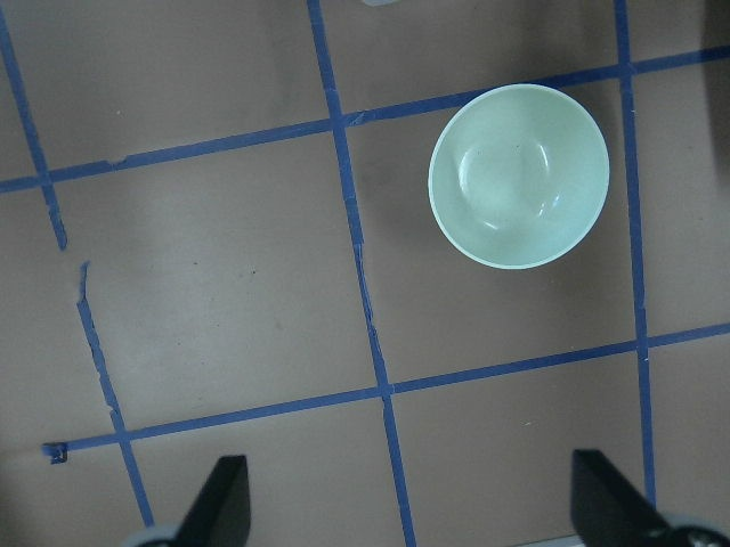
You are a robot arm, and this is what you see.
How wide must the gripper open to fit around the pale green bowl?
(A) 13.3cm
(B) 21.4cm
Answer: (A) 13.3cm
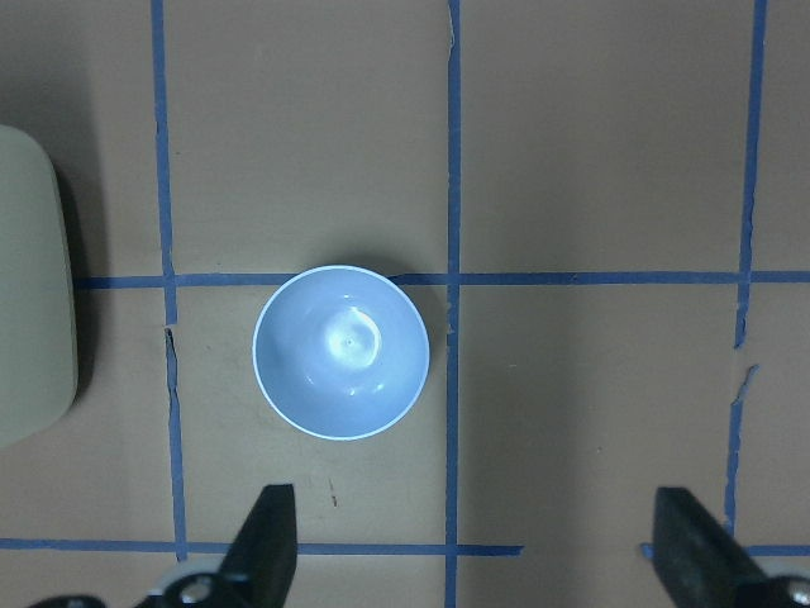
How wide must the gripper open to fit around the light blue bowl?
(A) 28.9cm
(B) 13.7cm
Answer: (B) 13.7cm
